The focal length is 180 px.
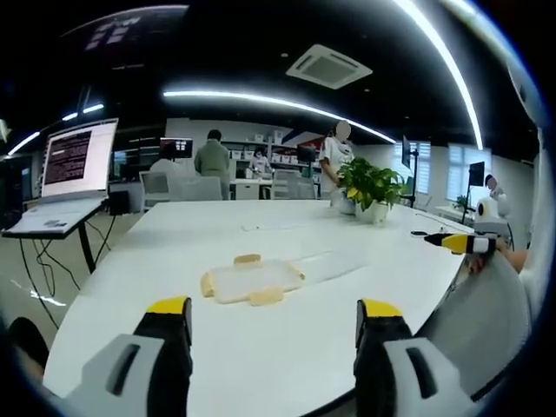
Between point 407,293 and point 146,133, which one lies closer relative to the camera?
point 407,293

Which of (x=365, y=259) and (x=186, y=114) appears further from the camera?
(x=186, y=114)

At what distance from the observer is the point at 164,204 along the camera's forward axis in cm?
99.6

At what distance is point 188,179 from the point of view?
136.1cm

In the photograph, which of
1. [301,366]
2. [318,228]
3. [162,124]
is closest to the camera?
[301,366]

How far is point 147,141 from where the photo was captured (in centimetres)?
388.4

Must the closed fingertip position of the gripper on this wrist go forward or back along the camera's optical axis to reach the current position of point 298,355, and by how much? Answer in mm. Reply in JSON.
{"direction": "forward", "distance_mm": 58}

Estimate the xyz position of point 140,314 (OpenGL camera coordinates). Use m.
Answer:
(-0.215, -0.159, -0.201)

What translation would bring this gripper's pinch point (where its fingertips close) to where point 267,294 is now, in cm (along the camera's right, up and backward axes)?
(-1.1, -9.1, -18.5)

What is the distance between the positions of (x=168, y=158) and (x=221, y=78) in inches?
73.09

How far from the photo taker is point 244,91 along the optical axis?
131.80 inches

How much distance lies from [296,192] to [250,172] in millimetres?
2658

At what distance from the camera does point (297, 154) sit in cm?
440.3

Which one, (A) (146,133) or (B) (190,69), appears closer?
(B) (190,69)

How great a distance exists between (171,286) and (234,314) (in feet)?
0.469

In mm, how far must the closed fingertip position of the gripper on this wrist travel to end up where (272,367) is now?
137

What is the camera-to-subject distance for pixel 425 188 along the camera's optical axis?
390.1cm

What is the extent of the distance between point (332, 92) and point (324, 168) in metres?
2.495

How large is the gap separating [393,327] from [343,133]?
2.158 meters

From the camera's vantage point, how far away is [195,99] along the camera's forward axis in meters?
3.771

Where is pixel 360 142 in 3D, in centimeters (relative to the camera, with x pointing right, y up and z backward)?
(294.7, 253.1, -548.4)

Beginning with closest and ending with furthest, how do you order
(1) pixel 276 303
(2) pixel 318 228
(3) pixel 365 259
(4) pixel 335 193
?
(1) pixel 276 303 < (3) pixel 365 259 < (2) pixel 318 228 < (4) pixel 335 193

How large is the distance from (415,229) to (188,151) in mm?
3357

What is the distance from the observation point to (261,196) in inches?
127.18

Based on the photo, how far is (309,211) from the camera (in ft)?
3.388

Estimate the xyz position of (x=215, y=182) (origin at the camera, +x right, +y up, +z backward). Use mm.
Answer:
(-501, 275, -1488)

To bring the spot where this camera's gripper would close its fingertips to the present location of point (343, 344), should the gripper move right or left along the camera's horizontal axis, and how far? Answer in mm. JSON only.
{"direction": "right", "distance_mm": 98}
